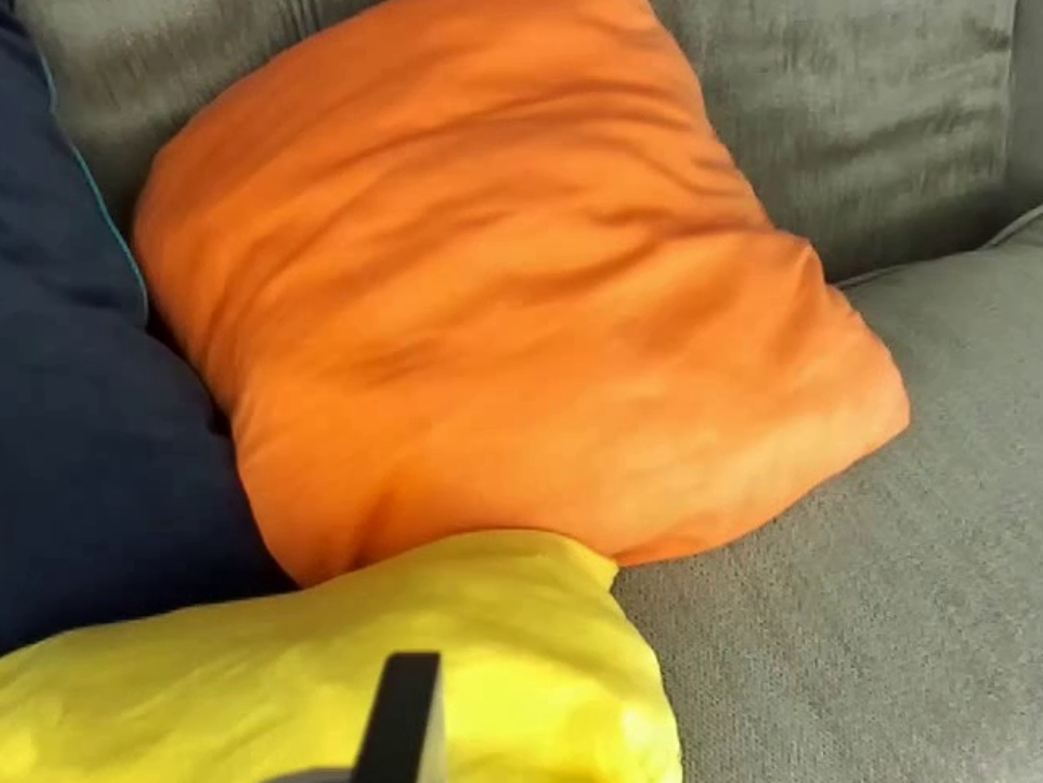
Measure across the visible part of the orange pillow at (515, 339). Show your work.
True size: about 37.1 cm
Endpoints: (337, 26), (641, 560)
Size in the image = sqrt((641 - 337)^2 + (560 - 26)^2) = 614 px
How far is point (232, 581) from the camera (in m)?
0.661
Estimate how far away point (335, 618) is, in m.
0.547
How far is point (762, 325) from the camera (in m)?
0.688
